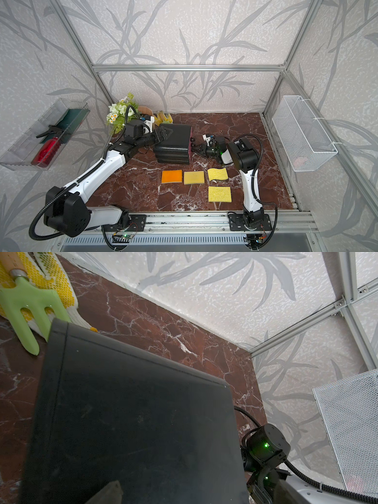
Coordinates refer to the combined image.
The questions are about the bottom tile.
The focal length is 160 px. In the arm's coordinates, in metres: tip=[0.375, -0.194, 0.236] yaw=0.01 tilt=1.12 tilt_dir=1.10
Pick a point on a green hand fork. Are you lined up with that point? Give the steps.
Green hand fork: pixel (28, 305)
Where the gripper would land if lowered straight down: (162, 488)
Offset right in the image ≈ -0.142 m
Offset up in the image ≈ 0.219 m
Image right, in the arm's axes = (cos(yaw), sin(yaw)) = (cos(0.01), sin(0.01)) = (1.000, 0.010)
Image up, in the arm's axes = (-sin(yaw), cos(yaw)) = (-0.010, 1.000)
Move = offset right × image right + offset up × image up = -0.142 × (1.000, 0.010) + 0.219 × (-0.010, 1.000) = (-0.144, 0.218) m
Target = tip + move = (0.375, -0.194) + (-0.144, 0.218) = (0.231, 0.024) m
Distance to move = √((-0.144)² + 0.218²) = 0.261 m
Lined up (within 0.02 m)? 0.261 ≥ 0.02, so no
